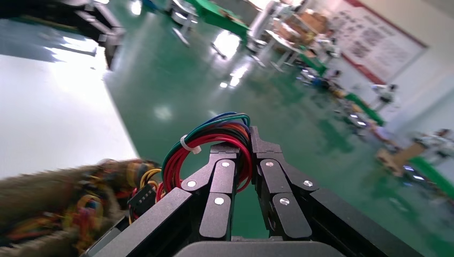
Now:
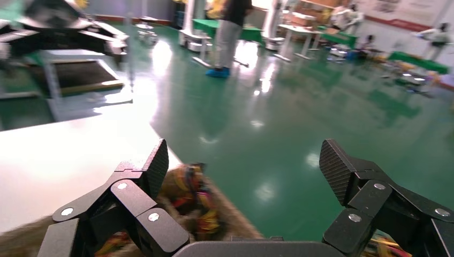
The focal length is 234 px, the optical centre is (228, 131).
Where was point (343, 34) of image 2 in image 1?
[318, 61]
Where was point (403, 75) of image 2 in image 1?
[350, 116]
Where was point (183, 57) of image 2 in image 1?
[163, 23]
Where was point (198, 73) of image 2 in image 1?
[174, 46]
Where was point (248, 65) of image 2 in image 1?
[224, 57]
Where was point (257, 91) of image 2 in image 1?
[225, 84]
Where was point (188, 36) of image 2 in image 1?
[175, 4]
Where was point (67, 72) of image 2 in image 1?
out of view
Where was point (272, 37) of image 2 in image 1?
[256, 38]
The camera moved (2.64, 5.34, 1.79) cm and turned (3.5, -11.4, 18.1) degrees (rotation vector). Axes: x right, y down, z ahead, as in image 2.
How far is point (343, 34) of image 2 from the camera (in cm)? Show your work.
In image 1: (318, 61)
Lens distortion: small
Without the rotation = (318, 61) rotated by (-3.5, 11.4, -18.1) degrees = (346, 37)
Shift in x = 346 - 343 = 3 px, too small to triangulate
Estimated depth ≈ 516.0 cm
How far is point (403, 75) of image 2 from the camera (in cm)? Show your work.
In image 1: (350, 116)
Lens distortion: small
Without the rotation = (350, 116) rotated by (-3.5, 11.4, -18.1) degrees = (404, 79)
Shift in y = 79 - 75 = 4 px, too small to triangulate
Estimated depth ≈ 463.8 cm
